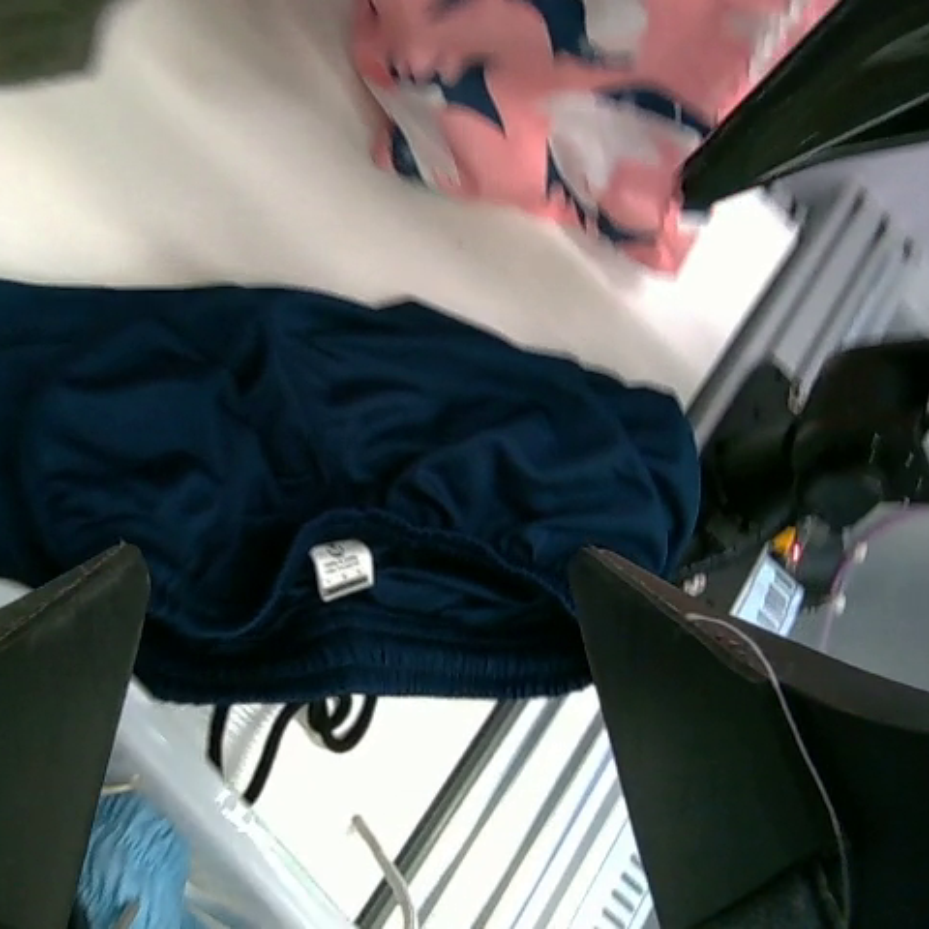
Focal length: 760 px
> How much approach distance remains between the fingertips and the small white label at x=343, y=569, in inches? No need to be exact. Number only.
5
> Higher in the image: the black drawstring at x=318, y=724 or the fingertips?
the fingertips
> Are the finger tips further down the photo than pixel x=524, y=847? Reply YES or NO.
NO
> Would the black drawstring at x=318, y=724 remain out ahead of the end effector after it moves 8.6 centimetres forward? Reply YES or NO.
NO
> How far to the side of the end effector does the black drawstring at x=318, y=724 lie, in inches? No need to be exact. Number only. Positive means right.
-1
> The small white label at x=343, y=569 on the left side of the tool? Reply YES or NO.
YES
